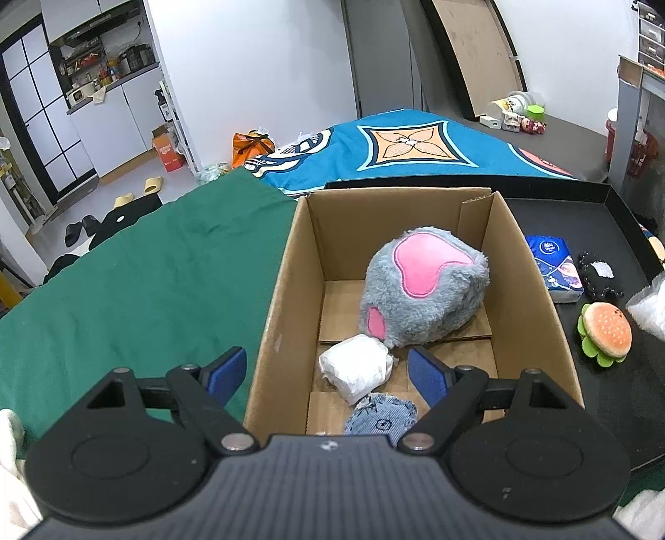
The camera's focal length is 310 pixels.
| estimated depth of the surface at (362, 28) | 109.9cm |
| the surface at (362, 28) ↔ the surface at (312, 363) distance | 152.1cm |
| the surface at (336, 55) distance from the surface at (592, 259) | 150.5cm |
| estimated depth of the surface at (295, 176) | 45.1cm |
